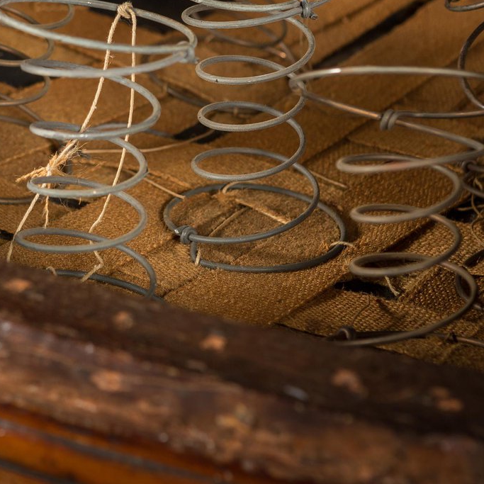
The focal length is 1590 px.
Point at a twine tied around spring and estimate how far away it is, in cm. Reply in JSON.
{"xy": [74, 144], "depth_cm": 90.2}
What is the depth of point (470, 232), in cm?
94.7
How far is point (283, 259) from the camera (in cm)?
91.9
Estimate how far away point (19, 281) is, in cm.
72.6
